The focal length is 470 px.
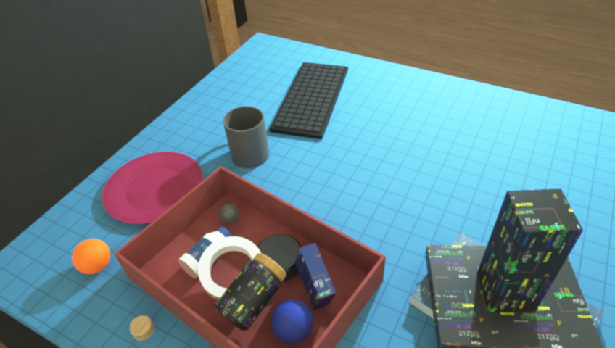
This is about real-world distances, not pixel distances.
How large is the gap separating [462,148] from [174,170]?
0.645 metres

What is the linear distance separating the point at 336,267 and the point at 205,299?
0.774 ft

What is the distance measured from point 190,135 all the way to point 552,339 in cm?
85.0

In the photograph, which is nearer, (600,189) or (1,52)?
(600,189)

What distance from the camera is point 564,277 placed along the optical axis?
74.2cm

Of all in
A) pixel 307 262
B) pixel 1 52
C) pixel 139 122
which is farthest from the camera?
pixel 139 122

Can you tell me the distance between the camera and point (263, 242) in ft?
2.768

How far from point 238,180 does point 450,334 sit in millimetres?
473

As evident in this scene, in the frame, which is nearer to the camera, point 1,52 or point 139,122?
point 1,52

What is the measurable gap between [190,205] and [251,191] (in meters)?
0.120

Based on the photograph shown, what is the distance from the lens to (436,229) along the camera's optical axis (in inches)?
35.09

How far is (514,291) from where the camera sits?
0.664 m

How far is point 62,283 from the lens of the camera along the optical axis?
84.9 cm

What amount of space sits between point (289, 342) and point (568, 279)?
1.482 feet

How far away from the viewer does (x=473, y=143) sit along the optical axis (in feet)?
3.464

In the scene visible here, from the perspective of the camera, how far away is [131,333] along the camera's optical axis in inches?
30.40

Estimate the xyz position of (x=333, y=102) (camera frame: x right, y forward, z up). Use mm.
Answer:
(66, 1171, 179)

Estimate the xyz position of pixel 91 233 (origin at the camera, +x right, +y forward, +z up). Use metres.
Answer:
(-0.430, 0.928, -0.119)

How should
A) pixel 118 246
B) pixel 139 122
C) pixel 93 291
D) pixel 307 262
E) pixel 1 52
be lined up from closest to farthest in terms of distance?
pixel 307 262, pixel 93 291, pixel 118 246, pixel 1 52, pixel 139 122

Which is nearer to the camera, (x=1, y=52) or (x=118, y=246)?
(x=118, y=246)

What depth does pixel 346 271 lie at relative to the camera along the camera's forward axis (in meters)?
0.832

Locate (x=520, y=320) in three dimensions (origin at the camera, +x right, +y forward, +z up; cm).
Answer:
(31.6, 69.4, -21.8)

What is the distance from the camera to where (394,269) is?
0.834m
